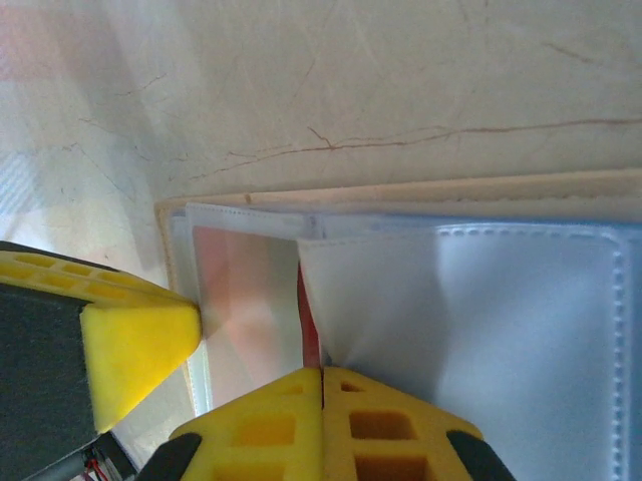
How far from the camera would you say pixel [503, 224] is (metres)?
0.06 metres.
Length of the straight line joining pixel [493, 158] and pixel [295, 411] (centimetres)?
5 centimetres.
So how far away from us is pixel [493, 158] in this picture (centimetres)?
6 centimetres.
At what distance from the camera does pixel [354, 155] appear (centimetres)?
8 centimetres.
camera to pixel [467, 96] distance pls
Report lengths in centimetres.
6 centimetres.
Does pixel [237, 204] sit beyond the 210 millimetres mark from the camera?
Nope.
